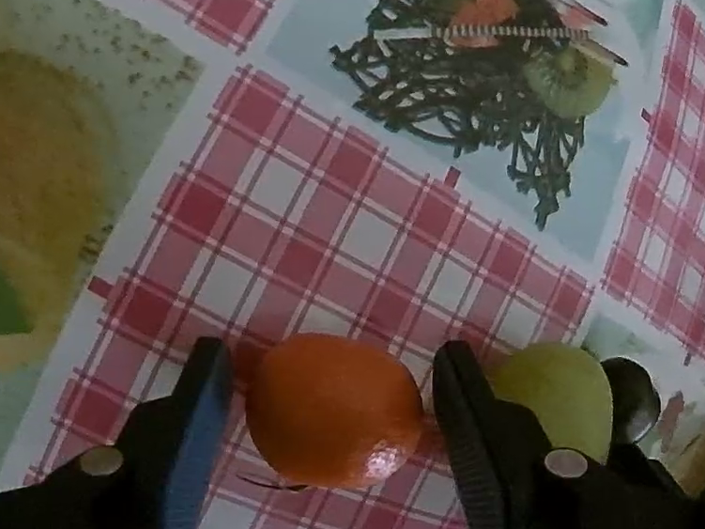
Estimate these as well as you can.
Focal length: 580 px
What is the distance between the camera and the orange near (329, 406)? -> Roughly 10.5 centimetres.
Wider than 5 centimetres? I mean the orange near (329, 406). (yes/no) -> no
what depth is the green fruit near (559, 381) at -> It's roughly 12.9 centimetres from the lens.
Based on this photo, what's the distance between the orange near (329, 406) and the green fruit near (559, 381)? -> roughly 6.2 centimetres
